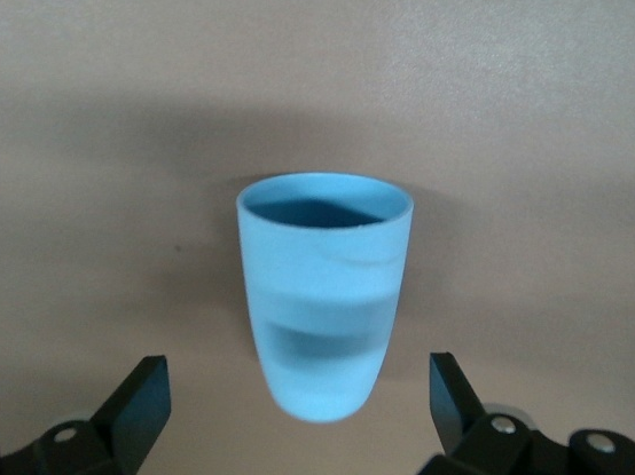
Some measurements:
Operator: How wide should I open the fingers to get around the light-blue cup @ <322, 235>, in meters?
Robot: 0.07 meters wide.
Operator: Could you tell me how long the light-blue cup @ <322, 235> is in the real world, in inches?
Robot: 5 inches end to end.
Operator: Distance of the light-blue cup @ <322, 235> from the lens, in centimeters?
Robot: Depth: 17 centimeters.
